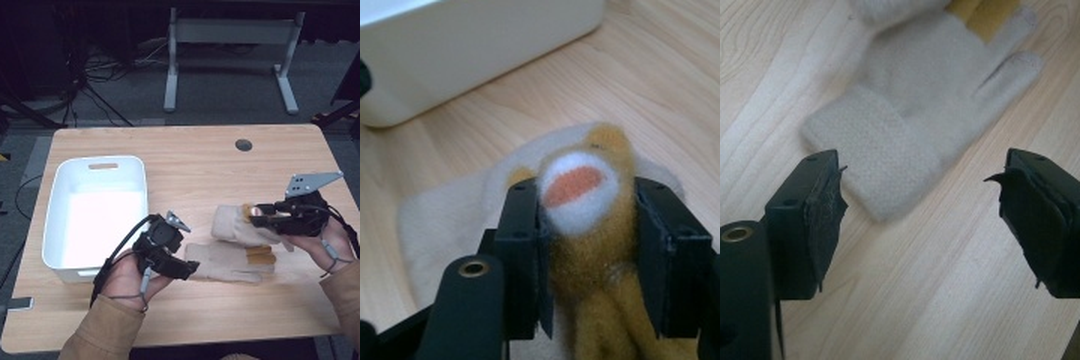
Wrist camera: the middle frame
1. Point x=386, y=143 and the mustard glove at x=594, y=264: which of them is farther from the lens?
Point x=386, y=143
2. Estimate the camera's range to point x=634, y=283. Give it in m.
Approximately 0.09 m
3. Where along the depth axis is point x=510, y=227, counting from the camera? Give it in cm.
Approximately 8 cm
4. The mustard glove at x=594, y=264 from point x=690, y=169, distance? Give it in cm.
Approximately 20 cm
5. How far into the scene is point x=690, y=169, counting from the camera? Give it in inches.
Approximately 10 in
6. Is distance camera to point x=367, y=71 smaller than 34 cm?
Yes
